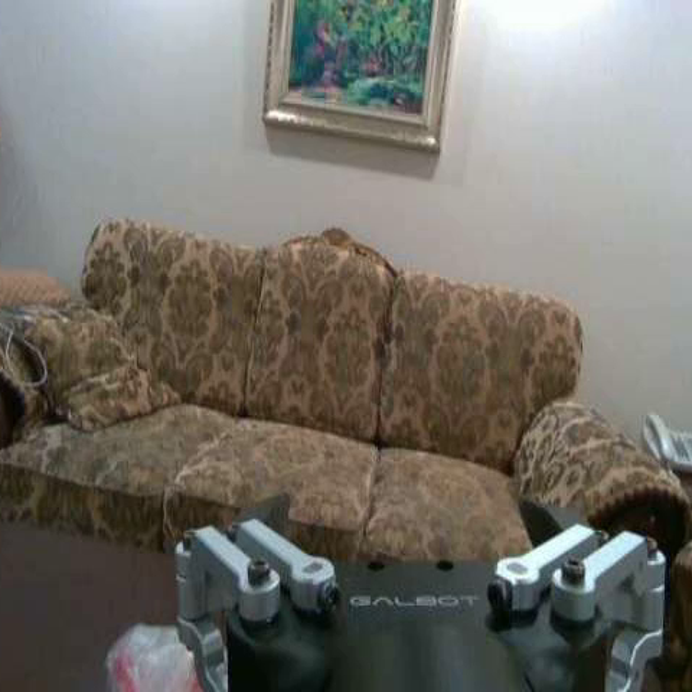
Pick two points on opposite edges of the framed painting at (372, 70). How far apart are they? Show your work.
True size ≈ 79.6 cm
Endpoints: (267, 62), (446, 76)
Size in pixels = sqrt((446 - 267)^2 + (76 - 62)^2) = 180 px
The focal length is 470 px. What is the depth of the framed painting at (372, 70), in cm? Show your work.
Distance = focal length * true size / size in pixels = 470 * 79.6 / 180 = 207.8 cm
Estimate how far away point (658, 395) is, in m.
2.133
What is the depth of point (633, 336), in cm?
211.4
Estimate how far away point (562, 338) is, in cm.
181.2
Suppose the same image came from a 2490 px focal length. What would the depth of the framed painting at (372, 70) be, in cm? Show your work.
Distance = focal length * true size / size in pixels = 2490 * 79.6 / 180 = 1101.1 cm
